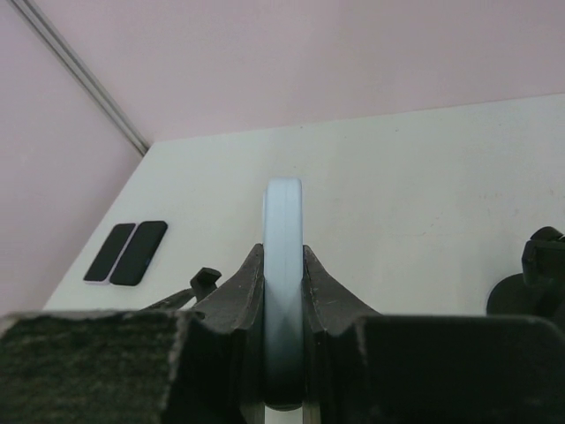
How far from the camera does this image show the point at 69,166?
0.831 m

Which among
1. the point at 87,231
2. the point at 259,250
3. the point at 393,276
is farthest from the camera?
the point at 87,231

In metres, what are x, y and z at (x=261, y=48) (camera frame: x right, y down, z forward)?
(-0.050, -0.335, 0.692)

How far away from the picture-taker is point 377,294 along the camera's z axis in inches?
19.32

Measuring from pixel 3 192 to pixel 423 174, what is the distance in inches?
32.80

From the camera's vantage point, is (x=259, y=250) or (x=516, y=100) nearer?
(x=259, y=250)

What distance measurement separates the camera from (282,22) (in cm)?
64.1

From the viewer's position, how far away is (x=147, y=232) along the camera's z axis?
0.739m

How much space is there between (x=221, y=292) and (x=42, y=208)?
0.869 m

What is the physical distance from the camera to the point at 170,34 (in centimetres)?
71.5

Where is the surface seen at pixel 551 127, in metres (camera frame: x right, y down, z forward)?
(0.437, -0.143, 0.563)

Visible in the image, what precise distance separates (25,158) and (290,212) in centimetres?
85.6

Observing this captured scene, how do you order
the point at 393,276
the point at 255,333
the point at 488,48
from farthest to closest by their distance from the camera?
the point at 488,48 → the point at 393,276 → the point at 255,333

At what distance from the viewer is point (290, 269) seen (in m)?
0.110

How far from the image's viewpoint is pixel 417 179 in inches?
23.35

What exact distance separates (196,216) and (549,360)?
0.732 meters

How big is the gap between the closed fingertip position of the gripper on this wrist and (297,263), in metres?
0.038

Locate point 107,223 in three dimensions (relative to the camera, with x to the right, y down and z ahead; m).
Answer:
(-0.434, 0.023, 0.830)

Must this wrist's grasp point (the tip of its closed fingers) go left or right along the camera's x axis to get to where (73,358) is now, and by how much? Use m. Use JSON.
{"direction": "left", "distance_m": 0.019}

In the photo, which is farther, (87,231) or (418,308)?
(87,231)

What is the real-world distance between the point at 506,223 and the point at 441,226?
0.086 m

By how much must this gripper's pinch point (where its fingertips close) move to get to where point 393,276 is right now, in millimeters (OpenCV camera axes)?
(156, 73, 349)

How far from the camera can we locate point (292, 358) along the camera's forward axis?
0.321 ft

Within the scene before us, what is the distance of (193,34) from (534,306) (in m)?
0.744

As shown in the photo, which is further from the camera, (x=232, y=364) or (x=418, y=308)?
(x=418, y=308)

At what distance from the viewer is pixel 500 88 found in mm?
633

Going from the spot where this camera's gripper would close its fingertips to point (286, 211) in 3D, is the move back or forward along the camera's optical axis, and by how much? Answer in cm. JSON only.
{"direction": "back", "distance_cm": 2.7}
